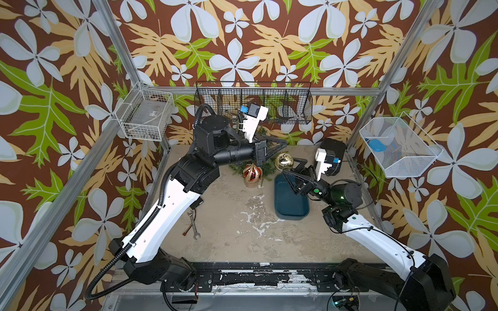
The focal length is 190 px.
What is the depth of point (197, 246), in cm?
84.8
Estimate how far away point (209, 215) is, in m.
0.94
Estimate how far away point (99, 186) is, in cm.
69.6
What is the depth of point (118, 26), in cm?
75.6
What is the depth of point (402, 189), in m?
0.83
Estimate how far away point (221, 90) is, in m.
0.93
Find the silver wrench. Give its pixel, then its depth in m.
(190, 213), 0.939 m
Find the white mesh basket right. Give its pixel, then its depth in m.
(408, 152), 0.801 m
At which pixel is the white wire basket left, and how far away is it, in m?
(146, 114), 0.874 m
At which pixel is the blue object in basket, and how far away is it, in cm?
(376, 144), 88.0 cm
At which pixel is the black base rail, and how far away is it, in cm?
(268, 276), 77.4 cm
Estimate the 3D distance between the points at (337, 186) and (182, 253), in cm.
69.3
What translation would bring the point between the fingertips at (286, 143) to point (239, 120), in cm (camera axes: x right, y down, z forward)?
-12.4, -4.8, -5.1
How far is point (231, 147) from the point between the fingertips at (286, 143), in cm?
15.2
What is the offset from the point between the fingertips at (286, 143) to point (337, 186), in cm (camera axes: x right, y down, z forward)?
15.3, 12.0, 4.4
